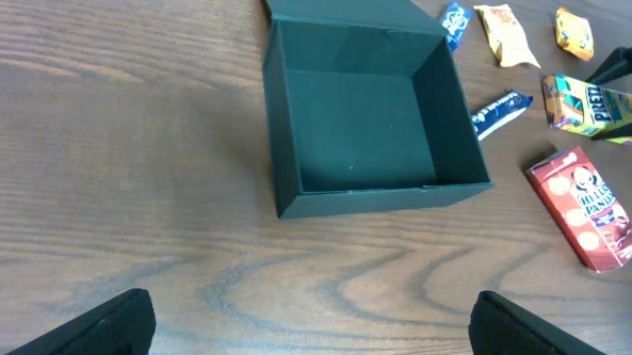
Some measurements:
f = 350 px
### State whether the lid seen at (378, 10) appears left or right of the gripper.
right

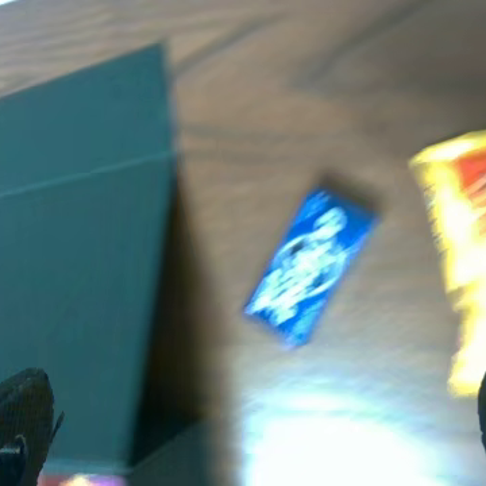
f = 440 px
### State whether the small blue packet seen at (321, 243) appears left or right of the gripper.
right

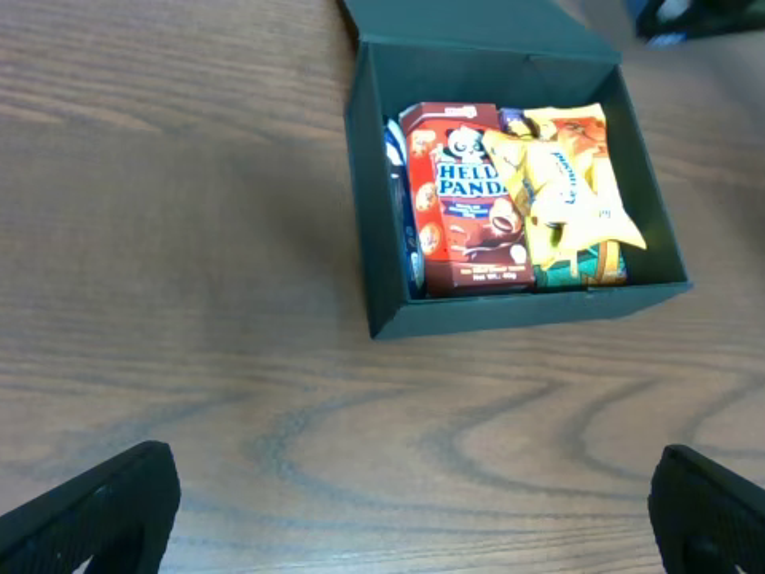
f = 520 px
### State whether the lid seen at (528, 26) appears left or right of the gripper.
right

